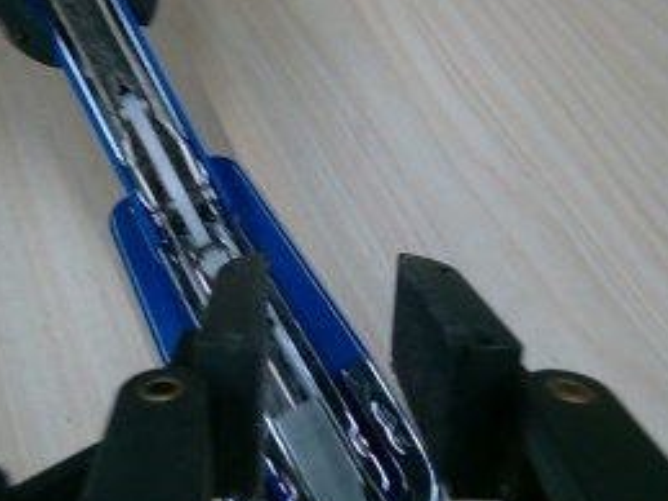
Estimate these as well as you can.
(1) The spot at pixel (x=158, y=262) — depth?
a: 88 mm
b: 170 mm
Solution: b
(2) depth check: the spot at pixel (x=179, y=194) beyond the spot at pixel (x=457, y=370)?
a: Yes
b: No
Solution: a
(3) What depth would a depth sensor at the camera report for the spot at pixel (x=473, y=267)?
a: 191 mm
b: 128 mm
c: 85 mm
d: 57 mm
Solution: a
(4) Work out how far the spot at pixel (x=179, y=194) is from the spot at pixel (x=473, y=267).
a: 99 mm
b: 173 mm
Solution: a
